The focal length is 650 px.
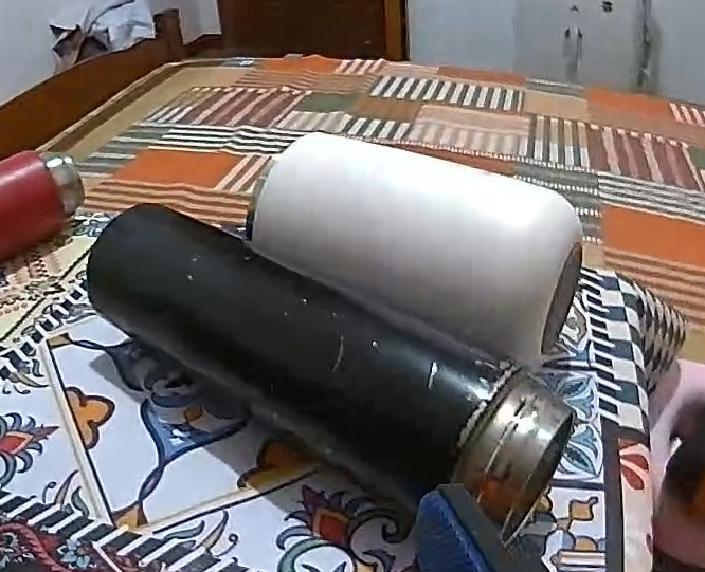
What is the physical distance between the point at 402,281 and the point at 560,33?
1590mm

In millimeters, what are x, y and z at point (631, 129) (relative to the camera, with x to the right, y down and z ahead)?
(495, -270, 1046)

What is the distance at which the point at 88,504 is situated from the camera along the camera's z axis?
0.216 m

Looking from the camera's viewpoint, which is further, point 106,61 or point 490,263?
point 106,61

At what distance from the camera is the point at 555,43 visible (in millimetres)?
1609

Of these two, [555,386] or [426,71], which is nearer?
[555,386]

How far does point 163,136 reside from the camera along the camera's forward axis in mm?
1021

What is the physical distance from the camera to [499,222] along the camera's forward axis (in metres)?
0.239

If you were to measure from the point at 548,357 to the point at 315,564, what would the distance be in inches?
5.73

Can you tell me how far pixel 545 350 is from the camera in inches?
10.55

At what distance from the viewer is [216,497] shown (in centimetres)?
22.4

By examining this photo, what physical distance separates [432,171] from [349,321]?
0.278ft

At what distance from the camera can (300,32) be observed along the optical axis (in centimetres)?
270.4

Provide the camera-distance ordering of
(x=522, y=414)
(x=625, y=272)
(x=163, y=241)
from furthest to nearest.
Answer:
(x=625, y=272), (x=163, y=241), (x=522, y=414)

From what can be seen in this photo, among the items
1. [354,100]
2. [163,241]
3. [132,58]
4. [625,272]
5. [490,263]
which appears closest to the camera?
[490,263]

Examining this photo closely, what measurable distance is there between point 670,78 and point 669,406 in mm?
1805

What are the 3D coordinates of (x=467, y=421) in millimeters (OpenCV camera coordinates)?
(34, 37, 182)

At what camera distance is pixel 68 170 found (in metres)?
0.384

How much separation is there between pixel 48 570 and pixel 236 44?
9.540ft

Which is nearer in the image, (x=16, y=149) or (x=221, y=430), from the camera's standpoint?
(x=221, y=430)

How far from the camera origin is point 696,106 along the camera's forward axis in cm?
119.4

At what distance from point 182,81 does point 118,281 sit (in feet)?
3.742

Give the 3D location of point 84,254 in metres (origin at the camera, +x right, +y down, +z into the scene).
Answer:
(-0.163, -0.021, 0.377)
